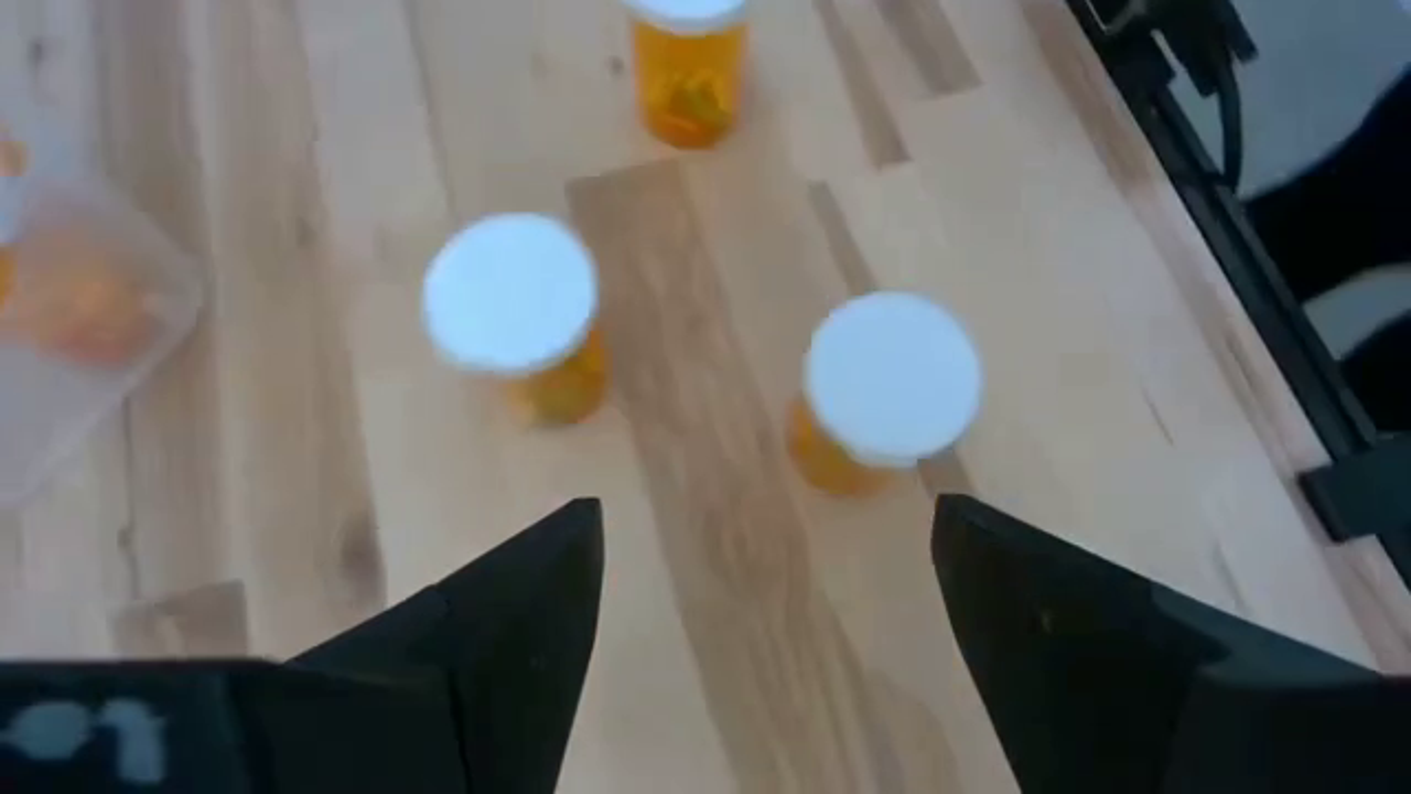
Toward the pill bottle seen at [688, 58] in the image: is the white cap seen at [894, 376] moved up or down?
Up.
Does the white cap seen at [894, 376] have a width larger than 2 centimetres?
Yes.
